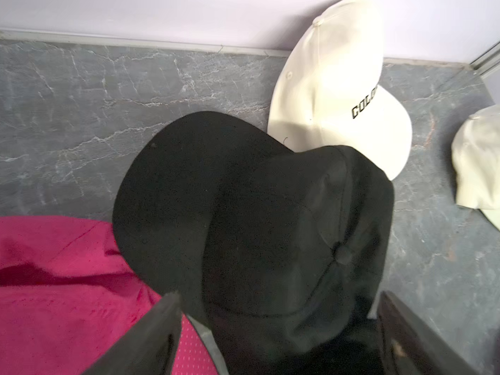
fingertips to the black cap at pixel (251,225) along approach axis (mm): 80
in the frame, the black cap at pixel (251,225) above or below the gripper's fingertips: above
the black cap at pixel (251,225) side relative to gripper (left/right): left
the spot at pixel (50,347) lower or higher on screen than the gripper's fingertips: lower
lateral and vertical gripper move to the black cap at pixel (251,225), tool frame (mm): left: 17, then down: 26
